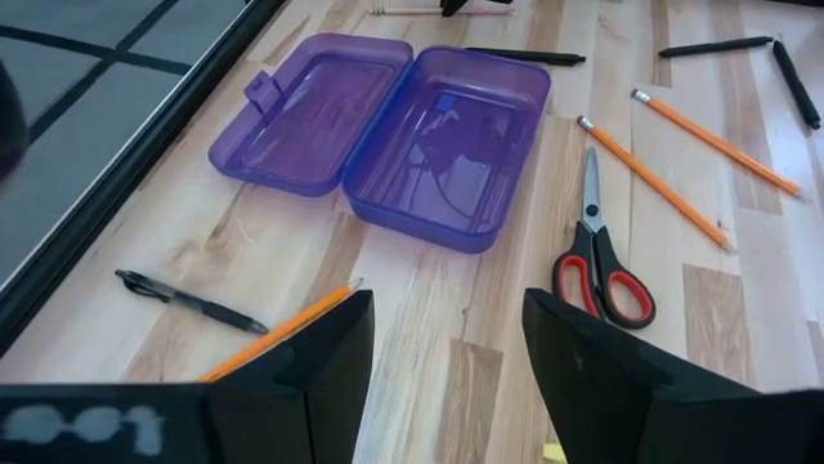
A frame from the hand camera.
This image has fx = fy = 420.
The gripper is over the lid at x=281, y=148 and must go to the scissors. Which way across the image should it move, left or right? -> Right.
To push the lid away from the gripper, which side of it should your hand go on, right or left, as seen from the camera? -> Right.
To slide the scissors toward the centre of the photo, which side of it should I push, right or left? -> Right.
After rotating the image 180 degrees, would the scissors be shown lower than the lid? -> No.
If detections are sorted by top-left-origin y in ascending order, which comes first, the scissors or the lid? -> The lid.
